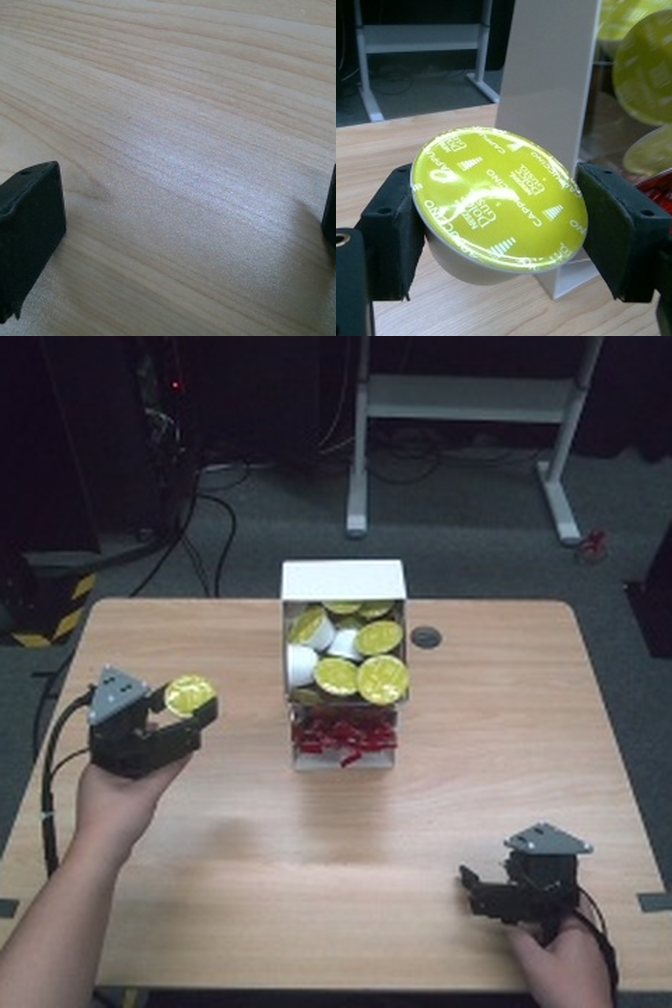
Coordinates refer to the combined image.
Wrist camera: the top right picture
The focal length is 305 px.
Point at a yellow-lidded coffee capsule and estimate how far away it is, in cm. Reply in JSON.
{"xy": [499, 196], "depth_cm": 7.6}
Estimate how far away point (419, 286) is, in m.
0.260
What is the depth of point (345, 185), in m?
0.340
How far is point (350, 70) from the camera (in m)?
1.765
